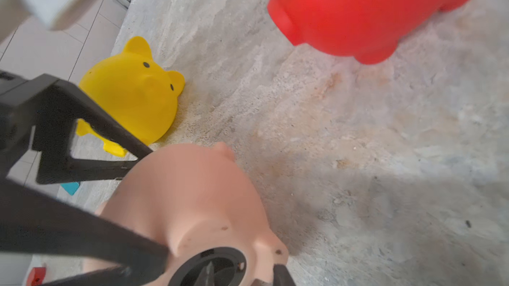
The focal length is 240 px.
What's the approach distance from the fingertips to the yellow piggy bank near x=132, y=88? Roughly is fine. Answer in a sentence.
The fingertips would draw even with the yellow piggy bank near x=132, y=88 after a forward move of 19 centimeters.

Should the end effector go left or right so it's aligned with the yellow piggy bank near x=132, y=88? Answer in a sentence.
Aligning the TCP with the yellow piggy bank near x=132, y=88 requires a shift to the left.

